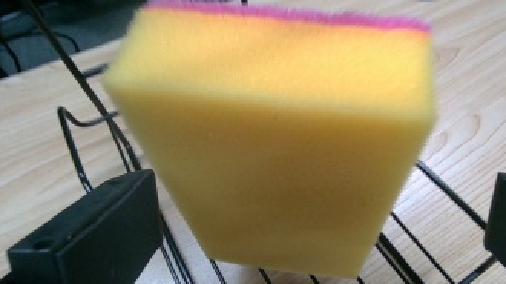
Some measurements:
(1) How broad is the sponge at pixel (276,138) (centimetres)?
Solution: around 6.6 cm
